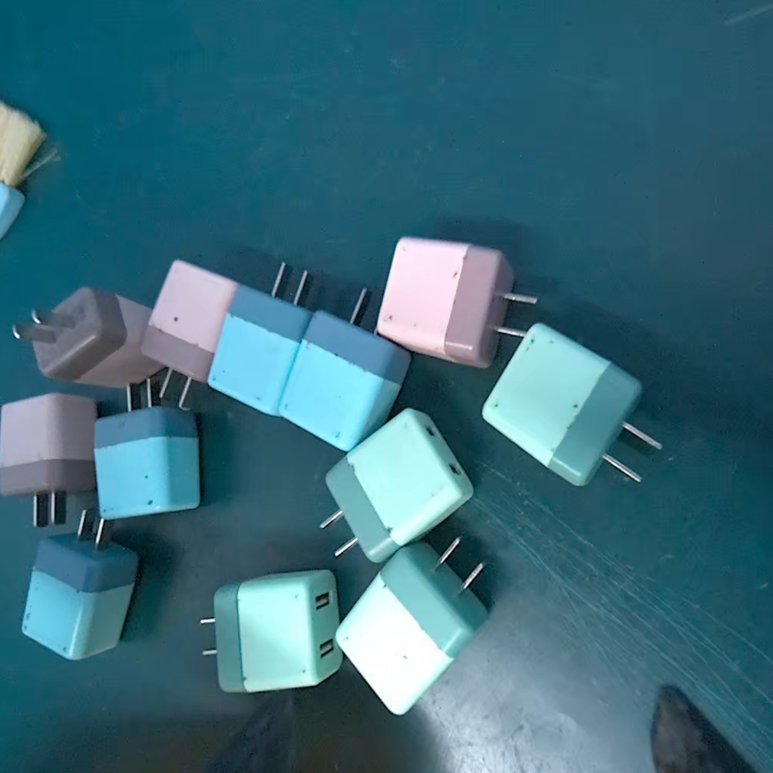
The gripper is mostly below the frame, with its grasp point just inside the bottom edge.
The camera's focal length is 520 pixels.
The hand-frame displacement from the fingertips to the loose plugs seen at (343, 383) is 4.9 centimeters to the left, 1.3 centimeters up and 13.4 centimeters forward.
